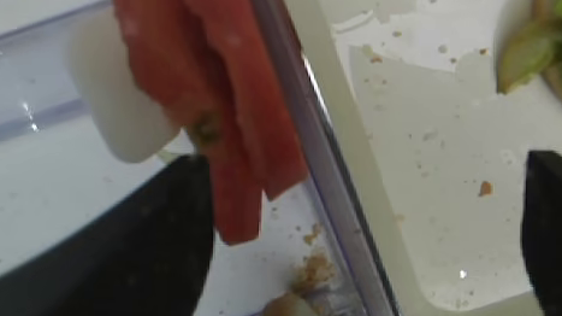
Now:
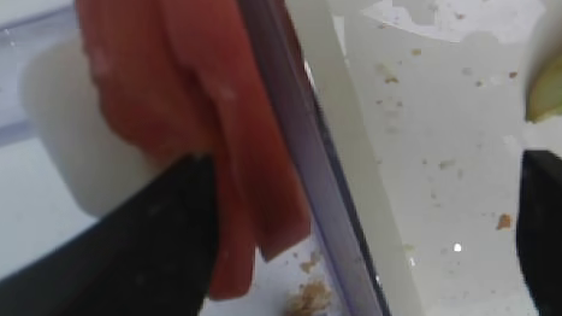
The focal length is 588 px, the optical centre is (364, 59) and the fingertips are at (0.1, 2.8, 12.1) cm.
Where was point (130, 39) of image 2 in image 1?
[152, 5]
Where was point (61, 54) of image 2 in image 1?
[95, 23]
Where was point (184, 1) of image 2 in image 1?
out of view
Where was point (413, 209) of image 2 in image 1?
[403, 180]
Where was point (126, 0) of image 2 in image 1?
out of view
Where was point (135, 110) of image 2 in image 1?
[157, 65]
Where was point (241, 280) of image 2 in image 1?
[249, 224]
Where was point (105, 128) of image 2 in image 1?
[132, 84]
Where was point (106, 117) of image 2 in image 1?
[133, 72]
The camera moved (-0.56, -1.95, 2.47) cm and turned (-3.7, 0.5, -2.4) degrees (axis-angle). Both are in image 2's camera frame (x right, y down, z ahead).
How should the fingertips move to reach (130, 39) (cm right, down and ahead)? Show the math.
In image 1: (152, 5)
Lens distortion: small
Corrected for the turn = (152, 5) rotated by (3.7, -0.5, 2.4) degrees = (148, -43)
Parallax in y = -43 - 39 = -82 px
Pixels from centre = -43 - 59 = -102 px
Depth = (focal length * move down - pixels from centre * move ahead) / parallax = (588 * (-1.95) - (-102) * 2.47) / (-82) = (-1146.6 - (-251.94)) / (-82) = -894.66 / (-82) = 10.9 cm
Right of the camera = (x - centre x) * depth / focal length = (130 - 364) * 10.9 / 588 = -4.3 cm
Down from the camera = (y - centre y) * depth / focal length = (39 - 59) * 10.9 / 588 = -0.4 cm
From the fingertips = (right, down, depth) - fingertips = (-4.3, -0.4, 10.9) - (0.1, 2.8, 12.1) = (-4.4, -3.2, -1.2) cm
Would the fingertips close on that exact spot? no
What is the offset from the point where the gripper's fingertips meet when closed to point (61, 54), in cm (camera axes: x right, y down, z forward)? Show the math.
In image 1: (95, 23)
Lens distortion: small
Corrected for the turn = (95, 23) rotated by (3.7, -0.5, 2.4) degrees = (90, -27)
Parallax in y = -27 - 54 = -81 px
Pixels from centre = -27 - 59 = -86 px
Depth = (focal length * move down - pixels from centre * move ahead) / parallax = (588 * (-1.95) - (-86) * 2.47) / (-81) = (-1146.6 - (-212.42)) / (-81) = -934.18 / (-81) = 11.5 cm
Right of the camera = (x - centre x) * depth / focal length = (61 - 364) * 11.5 / 588 = -5.9 cm
Down from the camera = (y - centre y) * depth / focal length = (54 - 59) * 11.5 / 588 = -0.1 cm
From the fingertips = (right, down, depth) - fingertips = (-5.9, -0.1, 11.5) - (0.1, 2.8, 12.1) = (-6.0, -2.9, -0.6) cm
Would the fingertips close on that exact spot? no
